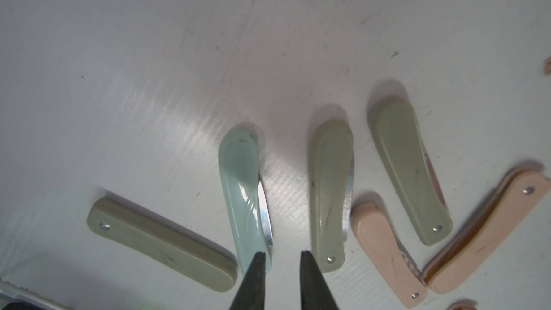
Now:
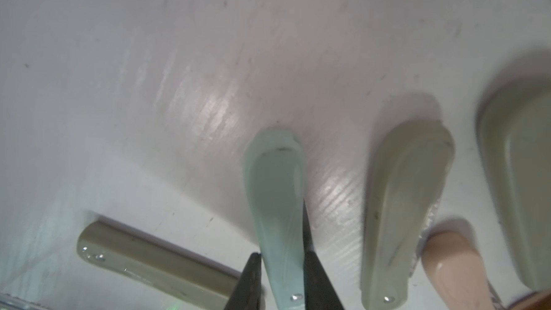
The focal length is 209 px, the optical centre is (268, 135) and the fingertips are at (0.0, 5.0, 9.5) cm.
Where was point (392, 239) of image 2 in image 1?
[325, 203]
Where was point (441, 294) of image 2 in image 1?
[366, 251]
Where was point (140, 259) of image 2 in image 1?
[138, 227]
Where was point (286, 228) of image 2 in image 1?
[246, 199]
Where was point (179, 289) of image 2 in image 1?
[168, 254]
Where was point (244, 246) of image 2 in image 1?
[221, 219]
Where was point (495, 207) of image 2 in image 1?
[391, 181]
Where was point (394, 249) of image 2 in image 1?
[327, 211]
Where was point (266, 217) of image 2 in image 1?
[232, 190]
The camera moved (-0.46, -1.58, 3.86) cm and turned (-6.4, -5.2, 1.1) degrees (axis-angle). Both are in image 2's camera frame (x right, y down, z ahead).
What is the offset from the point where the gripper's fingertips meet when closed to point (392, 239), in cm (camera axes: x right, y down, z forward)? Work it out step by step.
Match in image 1: (325, 203)
Lens distortion: small
With the camera's turn undone = (325, 203) rotated by (6.4, 5.2, -1.1) degrees = (345, 178)
Parallax in y = 178 - 239 = -61 px
Pixels from centre = 178 - 135 = 43 px
Depth = (focal length × move down - pixels from centre × move ahead) / parallax = (209 × (-1.58) - 43 × 3.86) / (-61) = (-330.22 - 165.98) / (-61) = -496.2 / (-61) = 8.1 cm
Right of the camera ≈ 4.8 cm
Down from the camera ≈ 3.8 cm
From the fingertips = (right, down, depth) - fingertips = (4.8, 3.8, 8.1) - (0.0, 5.0, 9.5) = (4.8, -1.2, -1.4) cm
Would the fingertips close on that exact spot? maybe
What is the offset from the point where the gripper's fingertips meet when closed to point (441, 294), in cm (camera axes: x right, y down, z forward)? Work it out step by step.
Match in image 1: (366, 251)
Lens distortion: small
With the camera's turn undone = (366, 251) rotated by (6.4, 5.2, -1.1) degrees = (386, 225)
Parallax in y = 225 - 294 = -69 px
Pixels from centre = 225 - 135 = 90 px
Depth = (focal length × move down - pixels from centre × move ahead) / parallax = (209 × (-1.58) - 90 × 3.86) / (-69) = (-330.22 - 347.4) / (-69) = -677.62 / (-69) = 9.8 cm
Right of the camera ≈ 8.2 cm
Down from the camera ≈ 7.0 cm
From the fingertips = (right, down, depth) - fingertips = (8.2, 7.0, 9.8) - (0.0, 5.0, 9.5) = (8.2, 2.0, 0.3) cm
Would the fingertips close on that exact spot? no
